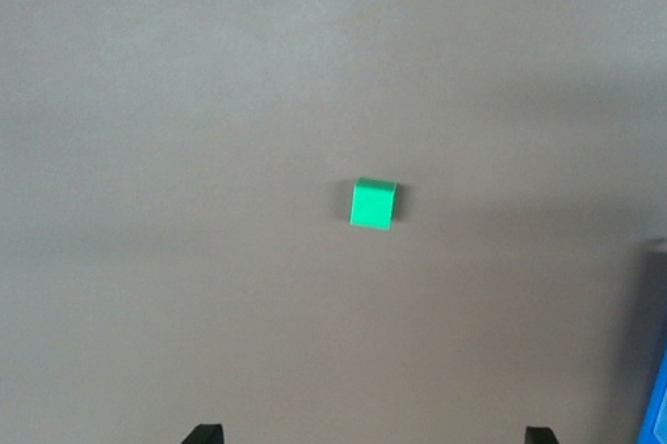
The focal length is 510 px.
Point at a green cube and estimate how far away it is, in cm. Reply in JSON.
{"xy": [373, 204], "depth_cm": 43.8}
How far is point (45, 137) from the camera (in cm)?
46.2
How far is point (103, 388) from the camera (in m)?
0.567
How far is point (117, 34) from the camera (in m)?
0.425
